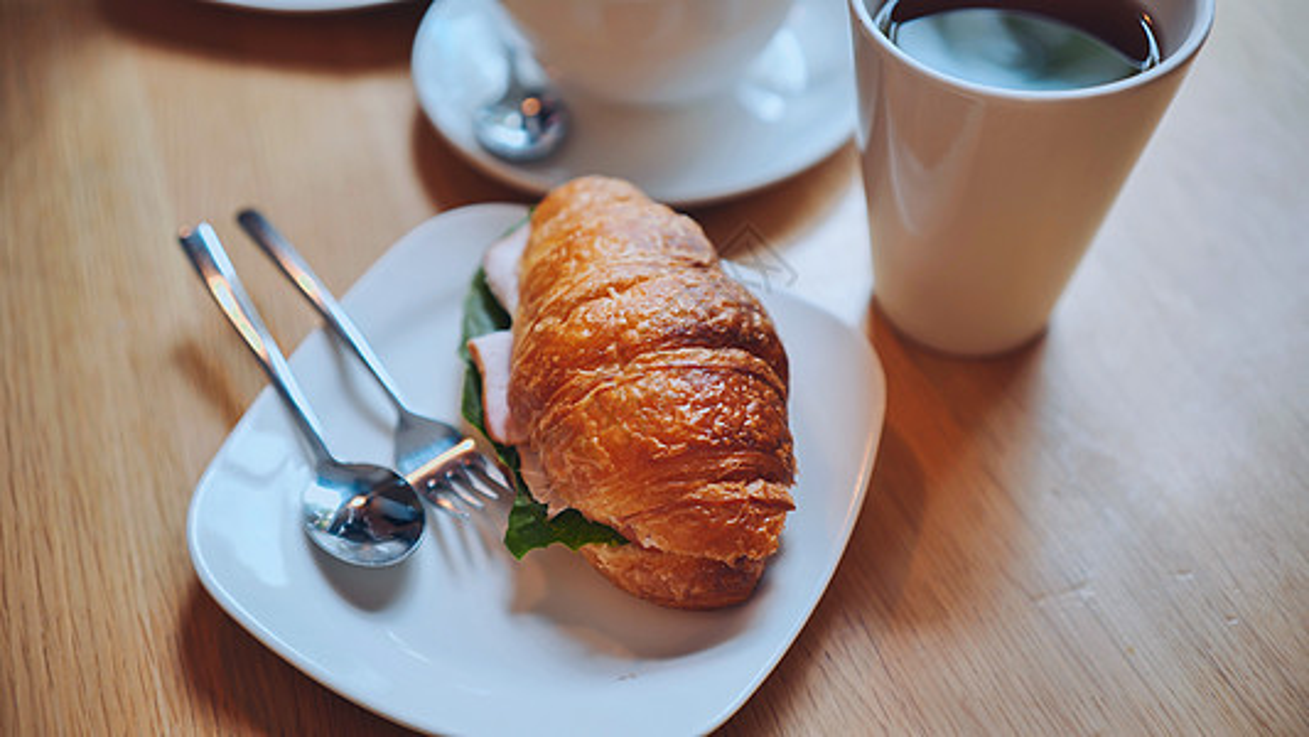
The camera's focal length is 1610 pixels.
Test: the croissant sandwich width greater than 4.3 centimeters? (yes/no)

yes

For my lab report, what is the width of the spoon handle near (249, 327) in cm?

0.8

